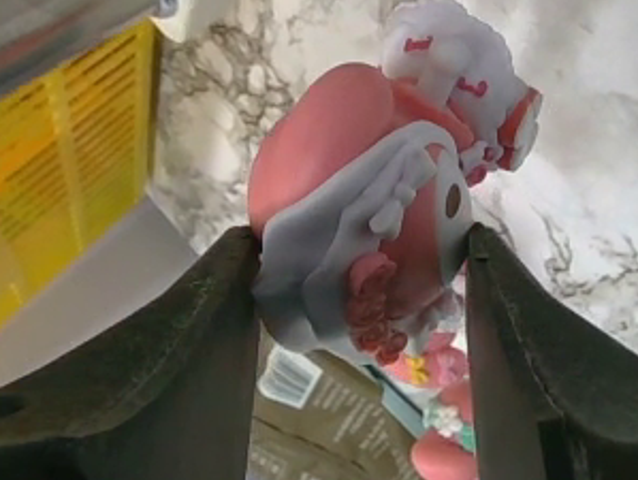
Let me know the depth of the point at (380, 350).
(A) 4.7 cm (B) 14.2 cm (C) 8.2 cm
(B)
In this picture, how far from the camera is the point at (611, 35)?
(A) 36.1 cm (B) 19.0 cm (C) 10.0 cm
(B)
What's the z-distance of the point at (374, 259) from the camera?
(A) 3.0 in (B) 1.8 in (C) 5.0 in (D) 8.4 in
(C)
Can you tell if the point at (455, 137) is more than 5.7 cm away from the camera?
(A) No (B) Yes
(B)
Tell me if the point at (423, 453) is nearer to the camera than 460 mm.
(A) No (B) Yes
(B)
